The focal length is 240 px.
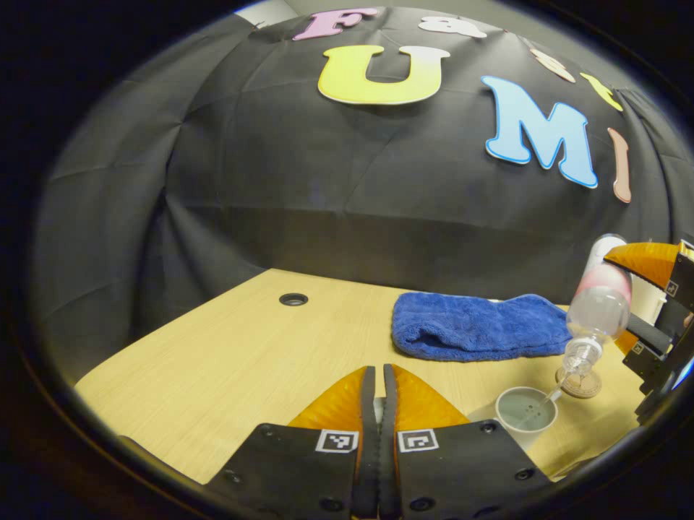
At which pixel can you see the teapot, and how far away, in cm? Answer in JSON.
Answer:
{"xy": [526, 409], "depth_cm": 12.1}

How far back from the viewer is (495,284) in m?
0.496

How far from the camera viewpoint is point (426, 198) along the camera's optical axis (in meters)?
0.472

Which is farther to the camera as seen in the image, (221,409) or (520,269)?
(520,269)

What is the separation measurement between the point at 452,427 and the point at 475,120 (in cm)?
62.7

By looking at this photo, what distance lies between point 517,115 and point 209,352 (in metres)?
0.826

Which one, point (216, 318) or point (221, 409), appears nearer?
point (221, 409)

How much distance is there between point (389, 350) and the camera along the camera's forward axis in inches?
11.85

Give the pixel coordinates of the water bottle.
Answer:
[596,307]

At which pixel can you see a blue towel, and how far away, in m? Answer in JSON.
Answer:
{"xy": [478, 326], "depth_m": 0.304}

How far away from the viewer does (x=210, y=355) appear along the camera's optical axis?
0.240 metres

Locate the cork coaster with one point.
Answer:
[580, 383]

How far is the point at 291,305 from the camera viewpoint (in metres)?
0.423

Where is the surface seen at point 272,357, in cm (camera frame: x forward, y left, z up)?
(26.1, 10.0, -14.0)

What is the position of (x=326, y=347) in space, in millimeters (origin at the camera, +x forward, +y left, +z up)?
(299, 31, -137)

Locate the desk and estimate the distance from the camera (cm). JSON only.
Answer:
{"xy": [239, 376], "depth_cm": 21.5}

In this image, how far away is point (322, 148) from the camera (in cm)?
47.9

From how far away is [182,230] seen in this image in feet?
1.731

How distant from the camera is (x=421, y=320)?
1.078 feet

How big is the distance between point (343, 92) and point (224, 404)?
682mm

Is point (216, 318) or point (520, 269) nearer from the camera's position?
point (216, 318)

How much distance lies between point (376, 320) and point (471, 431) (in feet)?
1.119
